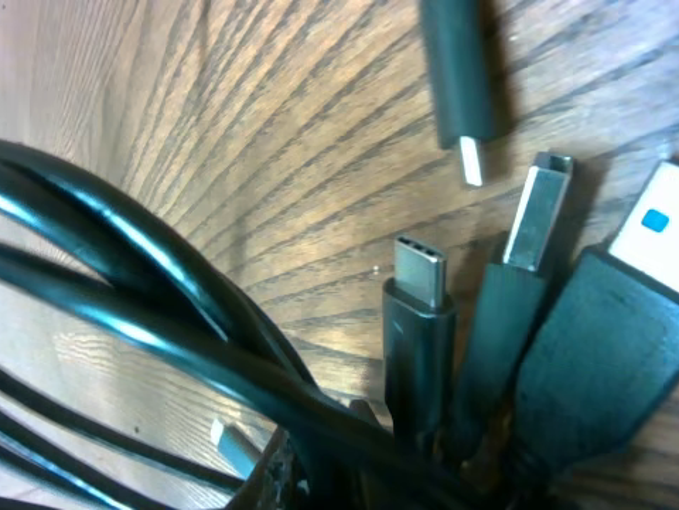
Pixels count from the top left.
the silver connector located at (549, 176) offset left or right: Right by 2.8 centimetres.
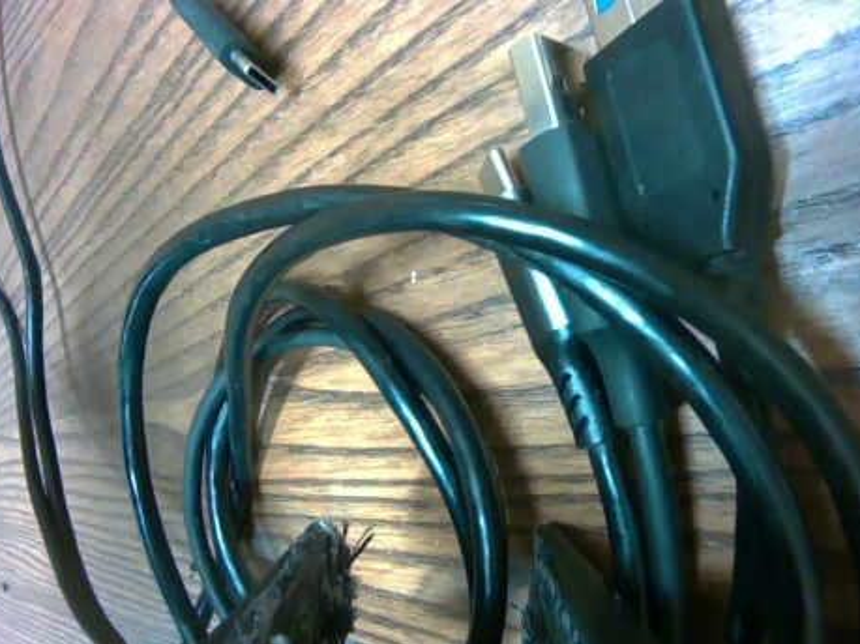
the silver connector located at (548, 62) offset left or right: Right by 1.3 centimetres.
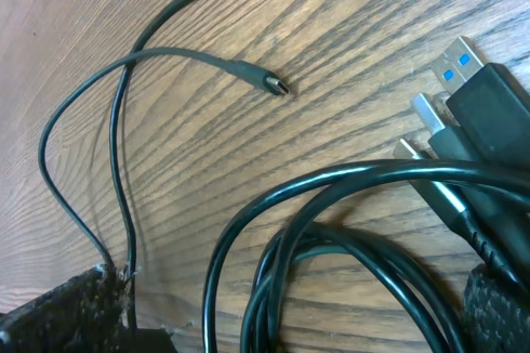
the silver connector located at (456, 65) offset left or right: Right by 4.7 centimetres.
